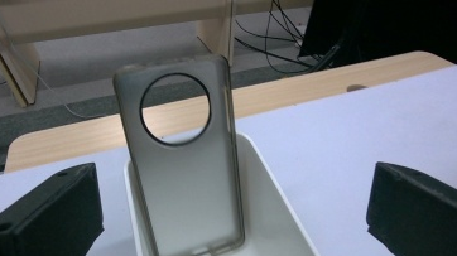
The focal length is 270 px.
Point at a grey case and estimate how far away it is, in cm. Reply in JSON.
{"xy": [187, 172], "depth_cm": 21.1}
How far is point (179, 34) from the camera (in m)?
2.172
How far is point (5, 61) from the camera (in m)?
1.334
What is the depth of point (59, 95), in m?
1.582
